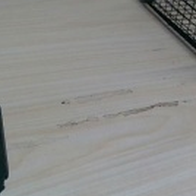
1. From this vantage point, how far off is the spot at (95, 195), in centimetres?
The depth is 18.0 centimetres.
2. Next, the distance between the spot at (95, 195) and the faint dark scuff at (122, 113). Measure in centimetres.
Just about 7.4 centimetres.
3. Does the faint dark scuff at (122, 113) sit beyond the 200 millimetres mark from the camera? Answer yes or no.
Yes
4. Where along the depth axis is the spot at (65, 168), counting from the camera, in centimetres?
I'd estimate 19.5 centimetres.
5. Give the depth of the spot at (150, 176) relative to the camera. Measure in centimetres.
Roughly 19.0 centimetres from the viewpoint.
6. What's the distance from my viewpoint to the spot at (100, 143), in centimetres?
It's about 21.2 centimetres away.
